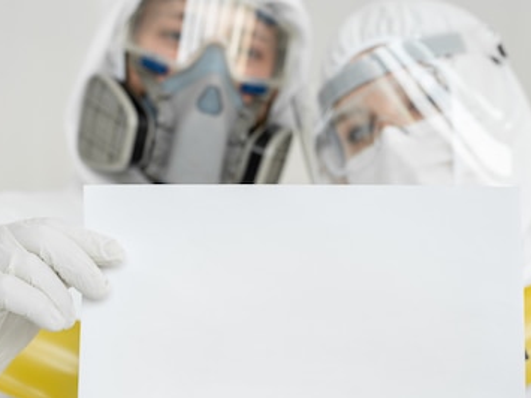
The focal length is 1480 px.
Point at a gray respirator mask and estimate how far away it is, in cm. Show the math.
Pixel: (181, 126)
Endpoints: (81, 115), (292, 136)
Size in the image = √((292 - 81)² + (136 - 115)²) = 212 px
Physical size ≈ 18.6 cm
Depth = focal length · physical size / size in the image = 1480 · 18.6 / 212 = 129.8 cm
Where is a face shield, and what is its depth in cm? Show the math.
Pixel: (419, 115)
Endpoints: (316, 129), (519, 103)
Size in the image = √((519 - 316)² + (129 - 103)²) = 205 px
Physical size ≈ 16.9 cm
Depth = focal length · physical size / size in the image = 1480 · 16.9 / 205 = 122.0 cm
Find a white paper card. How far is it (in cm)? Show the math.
Pixel: (307, 347)
Endpoints: (83, 352), (522, 343)
Size in the image = √((522 - 83)² + (352 - 343)²) = 439 px
Physical size ≈ 28.8 cm
Depth = focal length · physical size / size in the image = 1480 · 28.8 / 439 = 97.1 cm
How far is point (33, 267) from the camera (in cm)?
96.1
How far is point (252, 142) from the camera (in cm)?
133.1
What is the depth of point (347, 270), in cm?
97.5
